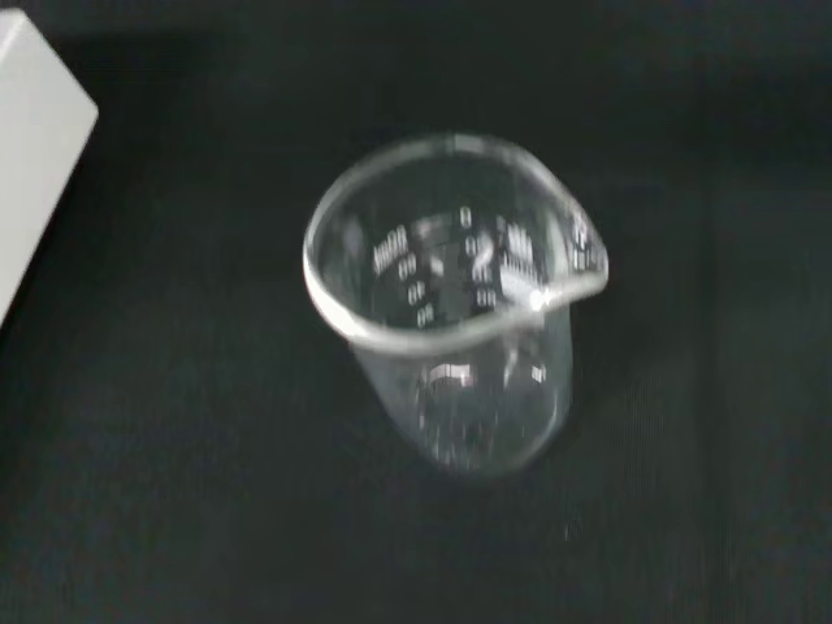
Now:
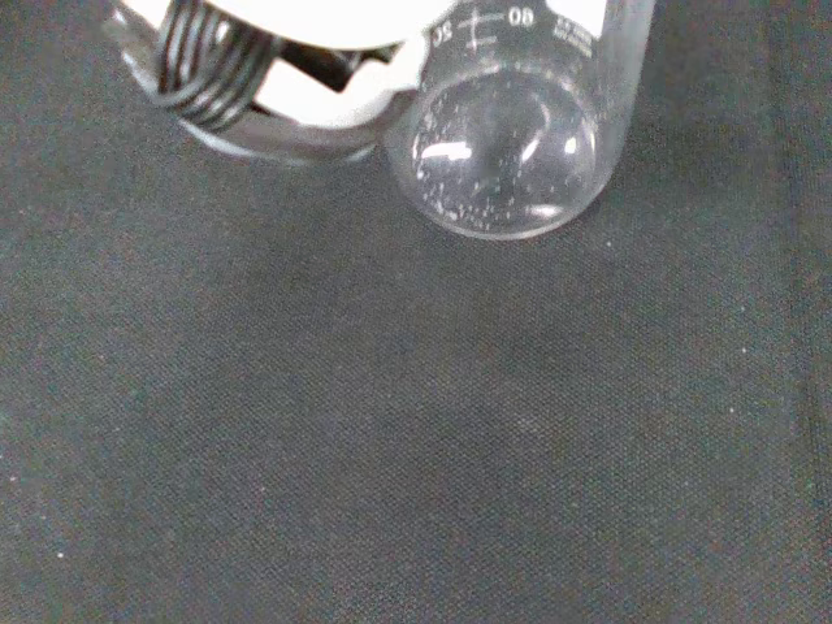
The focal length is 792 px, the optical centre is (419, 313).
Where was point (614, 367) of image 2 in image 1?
out of view
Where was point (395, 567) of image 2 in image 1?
out of view
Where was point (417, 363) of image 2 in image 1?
out of view
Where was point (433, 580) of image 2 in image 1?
out of view
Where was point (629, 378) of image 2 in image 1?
out of view
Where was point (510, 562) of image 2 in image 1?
out of view
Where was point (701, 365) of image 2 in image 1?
out of view
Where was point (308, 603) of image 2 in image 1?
out of view
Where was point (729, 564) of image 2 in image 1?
out of view
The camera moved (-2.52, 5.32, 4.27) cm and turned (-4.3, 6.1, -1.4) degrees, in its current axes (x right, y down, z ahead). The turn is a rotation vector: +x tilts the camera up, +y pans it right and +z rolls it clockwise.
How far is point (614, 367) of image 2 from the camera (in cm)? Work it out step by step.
In image 1: out of view, so can't triangulate
Estimated depth ≈ 15.4 cm
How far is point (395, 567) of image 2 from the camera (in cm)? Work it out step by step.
In image 1: out of view, so can't triangulate
Estimated depth ≈ 14.1 cm
